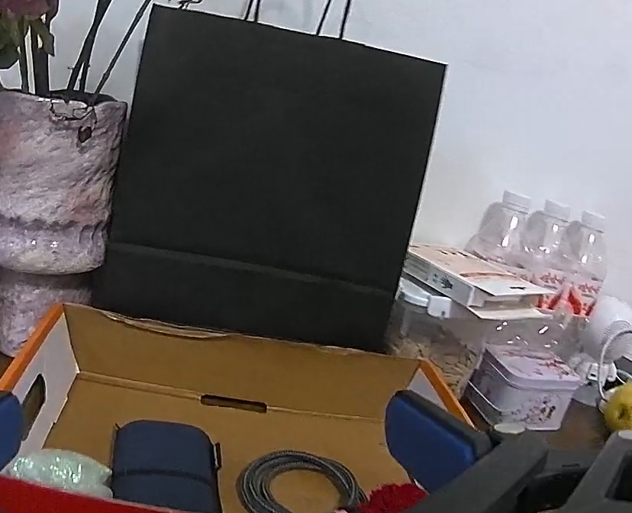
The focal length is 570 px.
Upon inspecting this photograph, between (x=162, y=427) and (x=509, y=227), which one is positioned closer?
(x=162, y=427)

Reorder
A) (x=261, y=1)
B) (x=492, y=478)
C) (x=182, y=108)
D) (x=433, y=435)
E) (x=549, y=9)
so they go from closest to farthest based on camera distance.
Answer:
(x=492, y=478) → (x=433, y=435) → (x=182, y=108) → (x=261, y=1) → (x=549, y=9)

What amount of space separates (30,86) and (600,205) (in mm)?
655

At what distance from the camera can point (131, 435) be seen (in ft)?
1.215

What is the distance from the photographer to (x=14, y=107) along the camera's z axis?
15.27 inches

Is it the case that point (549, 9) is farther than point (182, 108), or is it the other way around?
point (549, 9)

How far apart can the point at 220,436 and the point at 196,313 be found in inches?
4.27

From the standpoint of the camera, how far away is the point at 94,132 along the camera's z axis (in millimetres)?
426

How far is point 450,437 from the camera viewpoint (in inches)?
4.38

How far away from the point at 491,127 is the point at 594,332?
285 millimetres

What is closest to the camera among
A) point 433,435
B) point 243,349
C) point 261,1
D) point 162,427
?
point 433,435

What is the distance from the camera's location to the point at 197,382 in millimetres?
482

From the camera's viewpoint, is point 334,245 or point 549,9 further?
point 549,9

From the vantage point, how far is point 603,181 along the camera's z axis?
657 mm

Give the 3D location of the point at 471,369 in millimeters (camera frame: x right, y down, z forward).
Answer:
(163, 114, 565)

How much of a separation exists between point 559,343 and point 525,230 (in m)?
0.144

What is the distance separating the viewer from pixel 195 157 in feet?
1.478

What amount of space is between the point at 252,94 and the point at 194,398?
10.43 inches

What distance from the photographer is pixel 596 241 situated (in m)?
0.647

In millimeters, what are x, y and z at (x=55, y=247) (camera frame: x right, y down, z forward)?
(-211, -7, 429)

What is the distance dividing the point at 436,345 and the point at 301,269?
0.161 metres

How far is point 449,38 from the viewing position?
569 millimetres

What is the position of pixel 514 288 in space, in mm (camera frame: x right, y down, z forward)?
(185, 29, 505)
